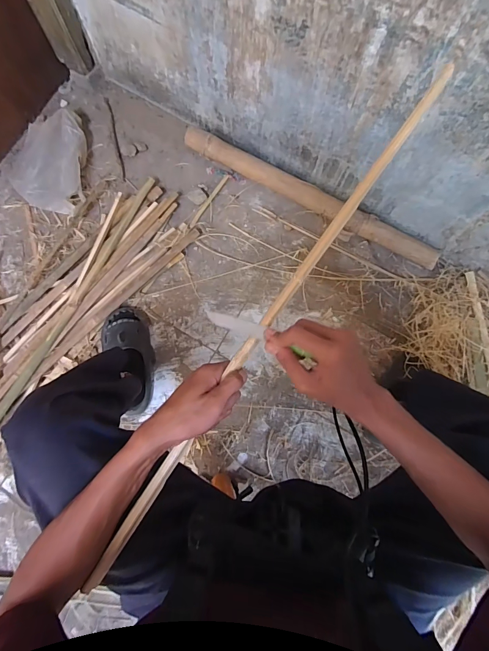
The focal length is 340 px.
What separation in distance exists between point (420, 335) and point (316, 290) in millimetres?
313

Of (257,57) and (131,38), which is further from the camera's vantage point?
(131,38)

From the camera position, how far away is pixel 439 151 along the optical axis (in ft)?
2.51

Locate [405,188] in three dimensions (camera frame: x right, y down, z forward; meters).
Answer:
(0.431, -0.367, 0.916)

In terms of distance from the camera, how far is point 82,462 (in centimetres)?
43.5

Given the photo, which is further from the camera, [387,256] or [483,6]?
[387,256]

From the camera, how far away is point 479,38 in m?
0.55

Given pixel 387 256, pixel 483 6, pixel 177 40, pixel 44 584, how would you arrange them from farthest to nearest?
1. pixel 387 256
2. pixel 177 40
3. pixel 483 6
4. pixel 44 584

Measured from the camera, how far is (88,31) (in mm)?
1030

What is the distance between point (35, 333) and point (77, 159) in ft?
1.82

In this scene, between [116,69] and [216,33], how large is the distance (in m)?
0.52

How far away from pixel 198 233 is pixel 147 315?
0.959 feet

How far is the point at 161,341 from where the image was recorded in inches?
39.79

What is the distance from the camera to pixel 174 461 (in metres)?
0.43

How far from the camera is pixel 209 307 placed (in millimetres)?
1030

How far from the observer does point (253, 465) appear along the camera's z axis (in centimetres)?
95.3

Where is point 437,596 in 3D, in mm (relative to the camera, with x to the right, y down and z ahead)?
(275, 387, 488)

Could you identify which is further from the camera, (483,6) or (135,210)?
(135,210)

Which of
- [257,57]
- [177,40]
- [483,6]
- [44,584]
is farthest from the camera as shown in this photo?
[177,40]

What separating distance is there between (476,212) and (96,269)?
1024 millimetres

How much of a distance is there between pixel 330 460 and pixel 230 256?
66.4cm

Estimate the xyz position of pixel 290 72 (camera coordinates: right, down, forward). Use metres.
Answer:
(0.107, -0.585, 0.792)

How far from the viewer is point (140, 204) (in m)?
1.04
